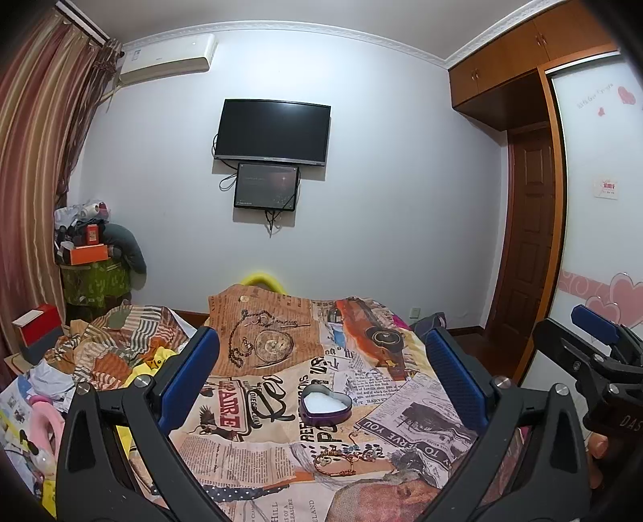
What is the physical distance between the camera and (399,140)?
1.633 metres

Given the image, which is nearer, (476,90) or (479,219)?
(476,90)

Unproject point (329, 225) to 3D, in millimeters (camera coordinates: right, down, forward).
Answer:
(54, -227, 1672)

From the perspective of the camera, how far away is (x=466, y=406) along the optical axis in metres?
0.065

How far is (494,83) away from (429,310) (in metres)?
1.911

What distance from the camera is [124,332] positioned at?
80.7 cm

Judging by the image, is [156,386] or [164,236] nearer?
[156,386]

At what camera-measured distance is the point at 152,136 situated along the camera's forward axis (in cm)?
133.5

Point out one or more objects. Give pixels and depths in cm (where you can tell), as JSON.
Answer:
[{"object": "purple heart-shaped tin", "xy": [324, 406], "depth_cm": 41.4}, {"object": "TV", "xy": [273, 133], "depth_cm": 142.6}, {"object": "red box", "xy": [38, 327]}, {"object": "newspaper-print cloth", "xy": [249, 434], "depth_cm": 34.3}, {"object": "wardrobe", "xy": [595, 241]}]

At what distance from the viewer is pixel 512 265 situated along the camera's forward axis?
1734mm

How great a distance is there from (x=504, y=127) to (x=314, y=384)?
2.582m

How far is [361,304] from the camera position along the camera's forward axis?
1.057m

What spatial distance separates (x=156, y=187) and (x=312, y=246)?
1.219m

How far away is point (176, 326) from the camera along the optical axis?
3.161ft

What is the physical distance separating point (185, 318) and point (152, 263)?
32.22 inches

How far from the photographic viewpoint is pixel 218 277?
5.284 feet

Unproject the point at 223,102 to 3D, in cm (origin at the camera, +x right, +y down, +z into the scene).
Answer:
(-69.4, -110.5, 139.0)

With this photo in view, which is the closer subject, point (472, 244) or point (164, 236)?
point (164, 236)
